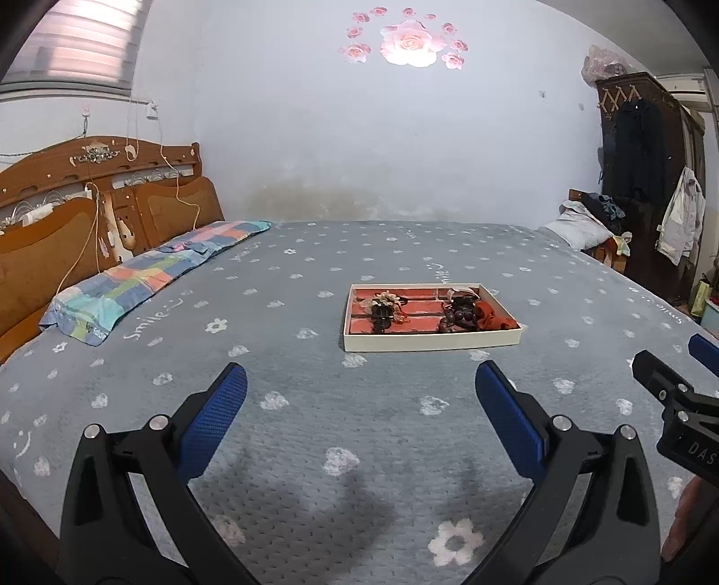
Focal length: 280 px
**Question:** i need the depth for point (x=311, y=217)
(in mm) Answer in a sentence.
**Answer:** Point (x=311, y=217) lies at roughly 1744 mm from the camera.

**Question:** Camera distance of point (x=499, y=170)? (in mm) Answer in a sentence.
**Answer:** Looking through the camera, point (x=499, y=170) is about 1566 mm away.

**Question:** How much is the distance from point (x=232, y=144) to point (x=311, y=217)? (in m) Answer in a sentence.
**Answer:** Between point (x=232, y=144) and point (x=311, y=217), the distance is 0.763 m.

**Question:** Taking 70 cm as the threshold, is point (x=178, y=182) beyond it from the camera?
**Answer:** Yes.

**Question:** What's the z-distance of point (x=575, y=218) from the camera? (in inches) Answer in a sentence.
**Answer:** The z-distance from the camera to point (x=575, y=218) is 56.7 in.

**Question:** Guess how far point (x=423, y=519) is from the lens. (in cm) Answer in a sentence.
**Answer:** Point (x=423, y=519) has a depth from the camera of 18.4 cm.

